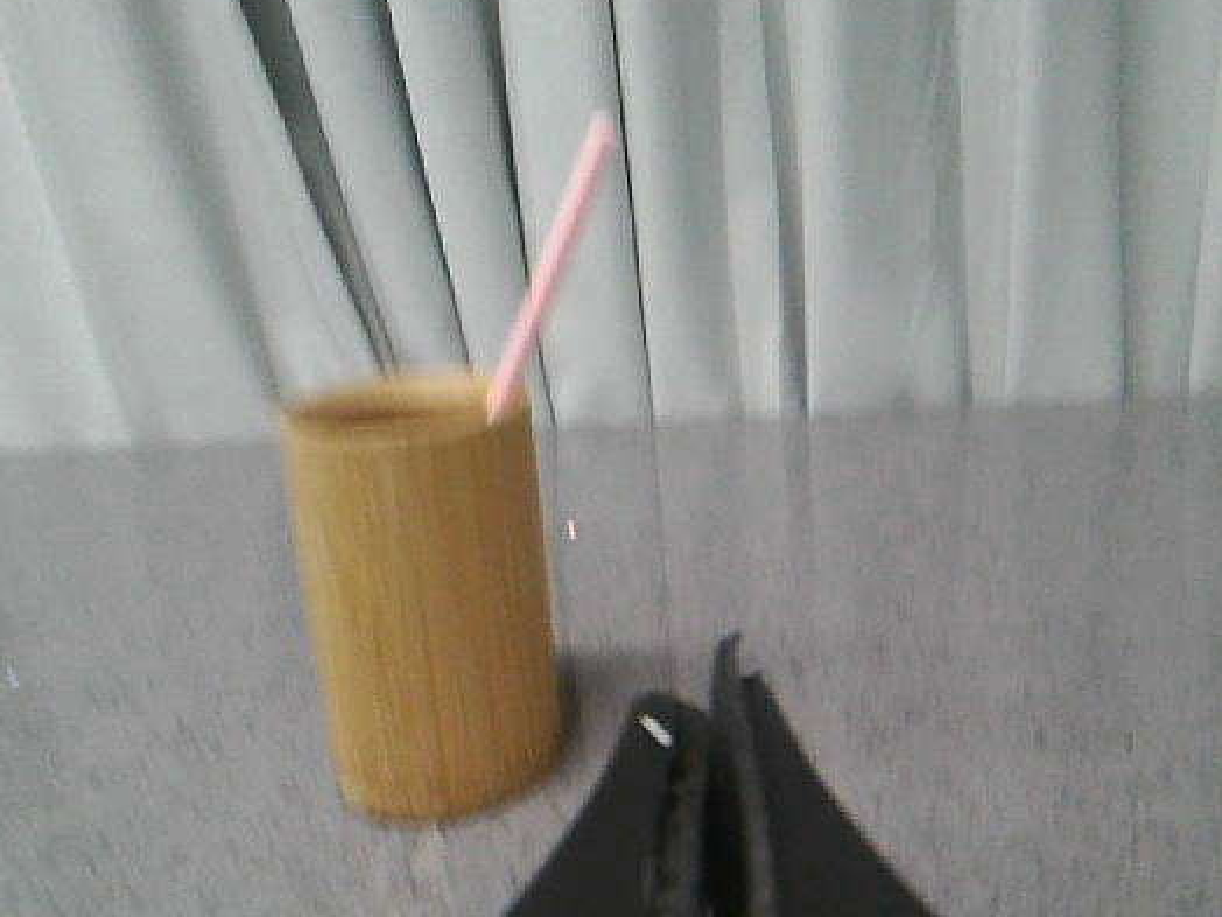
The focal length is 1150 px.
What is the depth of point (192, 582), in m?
0.59
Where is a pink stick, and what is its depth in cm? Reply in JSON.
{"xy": [574, 208], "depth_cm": 37.7}
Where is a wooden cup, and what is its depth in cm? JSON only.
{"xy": [413, 498], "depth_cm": 34.9}
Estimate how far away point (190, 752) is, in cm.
43.4
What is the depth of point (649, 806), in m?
0.09
